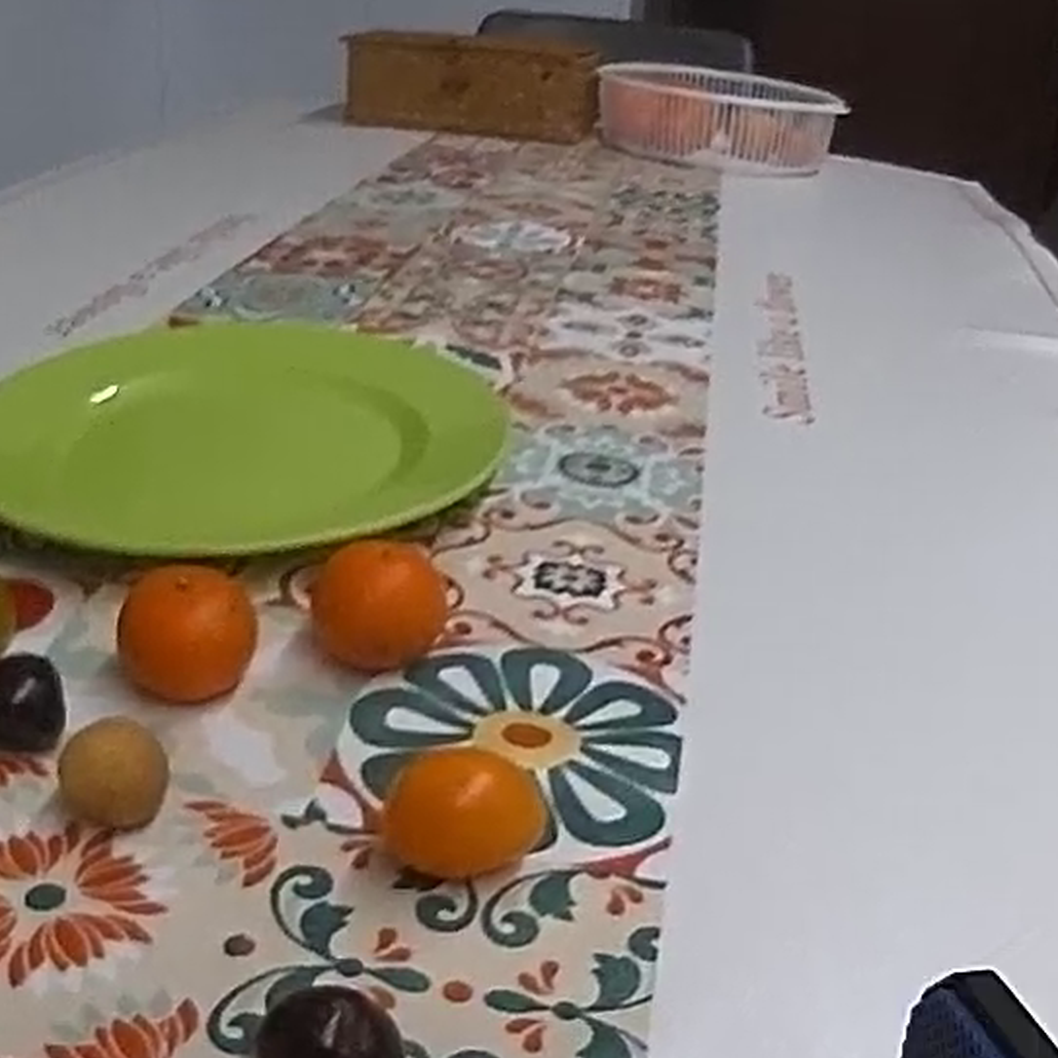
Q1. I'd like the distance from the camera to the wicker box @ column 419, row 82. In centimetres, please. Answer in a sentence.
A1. Seen from the camera, the wicker box @ column 419, row 82 lies at a depth of 117.9 centimetres.

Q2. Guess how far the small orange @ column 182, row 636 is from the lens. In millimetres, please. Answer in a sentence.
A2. The estimated depth of the small orange @ column 182, row 636 from the camera is 330 millimetres.

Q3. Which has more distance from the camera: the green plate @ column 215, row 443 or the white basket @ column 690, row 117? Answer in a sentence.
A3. Of the white basket @ column 690, row 117 and the green plate @ column 215, row 443, the more remote from the camera is the white basket.

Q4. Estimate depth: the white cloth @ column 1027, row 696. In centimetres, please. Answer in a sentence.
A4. The camera sees the white cloth @ column 1027, row 696 at a depth of 36.1 centimetres.

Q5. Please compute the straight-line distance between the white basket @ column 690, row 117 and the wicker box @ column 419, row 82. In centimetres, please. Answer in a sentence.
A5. The white basket @ column 690, row 117 and the wicker box @ column 419, row 82 are 29.1 centimetres apart.

